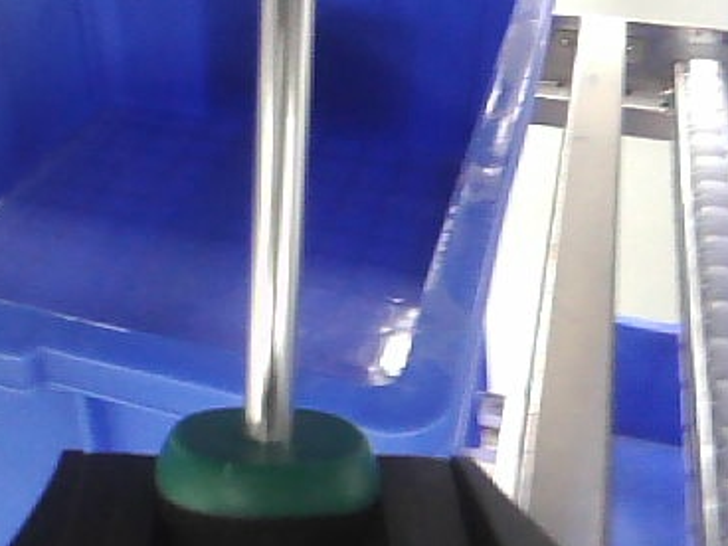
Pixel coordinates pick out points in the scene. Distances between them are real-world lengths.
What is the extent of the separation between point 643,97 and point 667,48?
50mm

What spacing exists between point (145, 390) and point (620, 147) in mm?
500

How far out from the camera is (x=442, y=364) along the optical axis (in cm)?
28.2

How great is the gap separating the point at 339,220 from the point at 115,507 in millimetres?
556

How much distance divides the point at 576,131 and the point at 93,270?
13.94 inches

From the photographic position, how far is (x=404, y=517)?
0.345 ft

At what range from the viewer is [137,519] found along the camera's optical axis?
100 millimetres

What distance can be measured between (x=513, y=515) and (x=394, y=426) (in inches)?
6.31

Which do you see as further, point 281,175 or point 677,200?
point 677,200

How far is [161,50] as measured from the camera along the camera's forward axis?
73.5cm

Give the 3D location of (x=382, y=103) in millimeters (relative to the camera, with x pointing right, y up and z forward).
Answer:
(13, 124, 718)

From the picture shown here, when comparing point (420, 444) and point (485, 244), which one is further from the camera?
point (485, 244)

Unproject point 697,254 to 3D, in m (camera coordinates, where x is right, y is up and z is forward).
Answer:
(0.210, 0.012, 0.648)

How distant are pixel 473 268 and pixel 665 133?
63.9cm

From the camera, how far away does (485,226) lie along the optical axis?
0.342 m

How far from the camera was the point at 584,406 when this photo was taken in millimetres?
486

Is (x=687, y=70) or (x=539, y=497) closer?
(x=539, y=497)

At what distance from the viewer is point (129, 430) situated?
301 millimetres

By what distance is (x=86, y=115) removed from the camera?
73.4 centimetres

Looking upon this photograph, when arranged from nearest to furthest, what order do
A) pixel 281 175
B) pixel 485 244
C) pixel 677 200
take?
1. pixel 281 175
2. pixel 485 244
3. pixel 677 200

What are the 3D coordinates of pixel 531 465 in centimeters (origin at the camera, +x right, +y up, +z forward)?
(7.5, -8.7, 45.4)

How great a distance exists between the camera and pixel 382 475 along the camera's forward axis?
112mm

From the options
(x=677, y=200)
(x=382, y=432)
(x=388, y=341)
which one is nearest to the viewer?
(x=382, y=432)
